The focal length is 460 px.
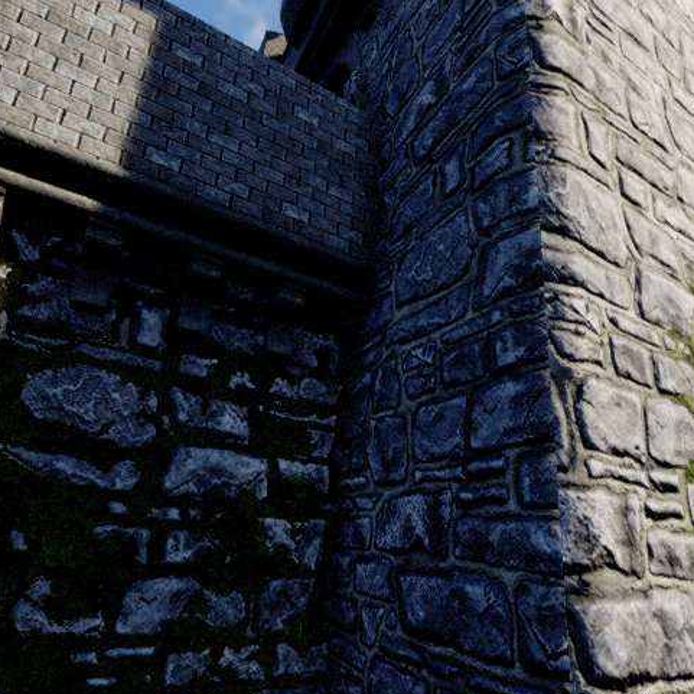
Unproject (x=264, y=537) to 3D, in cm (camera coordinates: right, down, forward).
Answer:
(-88, 206, 476)

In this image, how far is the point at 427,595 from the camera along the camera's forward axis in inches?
143

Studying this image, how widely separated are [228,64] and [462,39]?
2.74 m

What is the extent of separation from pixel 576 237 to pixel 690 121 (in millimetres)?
3605

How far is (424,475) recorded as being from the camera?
160 inches

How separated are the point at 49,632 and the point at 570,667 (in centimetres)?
402

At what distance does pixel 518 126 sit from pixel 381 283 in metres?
2.14

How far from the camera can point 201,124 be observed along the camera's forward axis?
17.8 feet

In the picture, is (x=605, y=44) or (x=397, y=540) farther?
(x=605, y=44)

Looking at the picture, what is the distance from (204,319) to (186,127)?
213 centimetres

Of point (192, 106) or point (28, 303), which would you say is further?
point (192, 106)

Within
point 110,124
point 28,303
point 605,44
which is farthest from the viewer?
point 605,44

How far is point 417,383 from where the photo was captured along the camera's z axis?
179 inches

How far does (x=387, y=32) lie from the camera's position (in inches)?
304

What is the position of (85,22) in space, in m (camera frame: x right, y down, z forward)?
(-2.72, -3.34, 5.12)

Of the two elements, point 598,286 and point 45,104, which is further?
point 45,104

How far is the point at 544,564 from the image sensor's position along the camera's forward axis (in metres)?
2.91

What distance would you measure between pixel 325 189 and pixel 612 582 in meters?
5.12

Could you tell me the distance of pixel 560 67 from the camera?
15.0 feet

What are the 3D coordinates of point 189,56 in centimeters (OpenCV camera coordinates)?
(-182, -330, 565)

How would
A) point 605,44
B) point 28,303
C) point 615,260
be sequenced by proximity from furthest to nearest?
point 605,44, point 28,303, point 615,260

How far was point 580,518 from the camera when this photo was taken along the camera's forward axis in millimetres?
2973

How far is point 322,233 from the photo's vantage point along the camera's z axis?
5.82m
